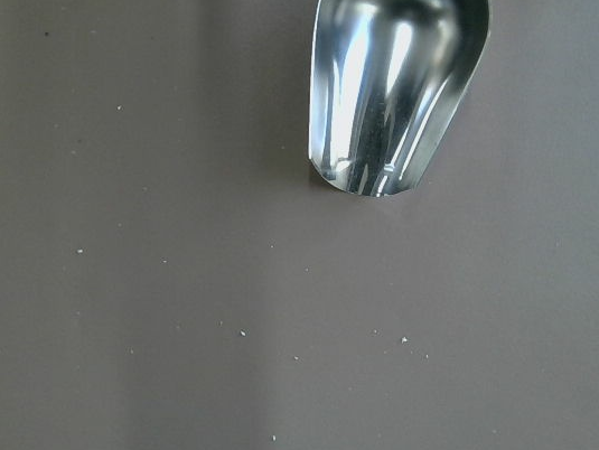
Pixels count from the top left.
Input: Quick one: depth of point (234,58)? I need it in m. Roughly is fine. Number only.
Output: 0.33
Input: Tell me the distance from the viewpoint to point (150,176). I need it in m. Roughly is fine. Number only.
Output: 0.33
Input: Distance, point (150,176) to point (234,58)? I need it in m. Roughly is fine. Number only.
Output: 0.09
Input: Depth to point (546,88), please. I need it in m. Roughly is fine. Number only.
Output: 0.32
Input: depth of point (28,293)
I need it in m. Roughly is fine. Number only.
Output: 0.33
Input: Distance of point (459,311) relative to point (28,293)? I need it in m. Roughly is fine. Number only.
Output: 0.27
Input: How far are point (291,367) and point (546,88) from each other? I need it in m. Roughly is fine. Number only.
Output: 0.23
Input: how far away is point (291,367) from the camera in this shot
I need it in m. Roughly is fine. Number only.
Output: 0.32
